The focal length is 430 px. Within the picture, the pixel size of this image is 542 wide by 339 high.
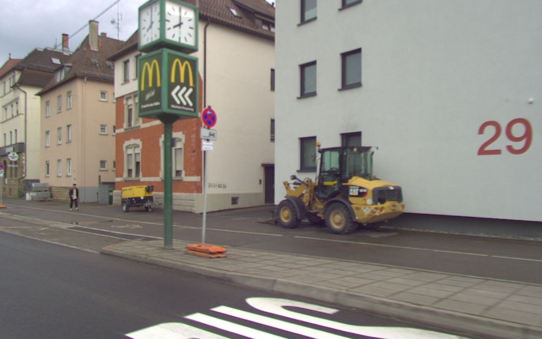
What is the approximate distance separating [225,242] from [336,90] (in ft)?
24.0

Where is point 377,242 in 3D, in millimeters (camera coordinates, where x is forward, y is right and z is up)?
(11034, 2671, -1805)

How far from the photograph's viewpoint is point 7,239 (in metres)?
11.5

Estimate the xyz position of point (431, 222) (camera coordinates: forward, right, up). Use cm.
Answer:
(1349, 488, -157)

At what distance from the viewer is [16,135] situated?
47.1 metres

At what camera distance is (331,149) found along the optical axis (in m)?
13.3

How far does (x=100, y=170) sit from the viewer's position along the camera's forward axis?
1372 inches

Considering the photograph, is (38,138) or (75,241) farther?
(38,138)

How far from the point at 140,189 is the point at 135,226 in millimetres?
6471

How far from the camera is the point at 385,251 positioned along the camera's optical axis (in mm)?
9573

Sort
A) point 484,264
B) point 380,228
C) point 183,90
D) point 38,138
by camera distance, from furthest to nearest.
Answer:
point 38,138 > point 380,228 > point 484,264 > point 183,90

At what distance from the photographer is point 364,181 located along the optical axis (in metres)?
12.5

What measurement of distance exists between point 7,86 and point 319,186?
50716mm

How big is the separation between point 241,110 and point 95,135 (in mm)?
16876

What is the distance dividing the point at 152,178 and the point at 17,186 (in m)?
31.2

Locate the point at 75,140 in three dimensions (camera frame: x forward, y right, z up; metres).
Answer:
(33.89, -15.96, 2.32)

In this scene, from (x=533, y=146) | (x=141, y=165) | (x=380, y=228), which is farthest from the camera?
(x=141, y=165)

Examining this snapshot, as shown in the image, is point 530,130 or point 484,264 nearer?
point 530,130

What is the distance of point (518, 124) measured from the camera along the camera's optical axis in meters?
11.5

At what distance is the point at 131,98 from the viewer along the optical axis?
2709 cm

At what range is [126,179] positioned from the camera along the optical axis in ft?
88.9

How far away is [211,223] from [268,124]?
9713 millimetres

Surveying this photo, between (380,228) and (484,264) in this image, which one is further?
(380,228)
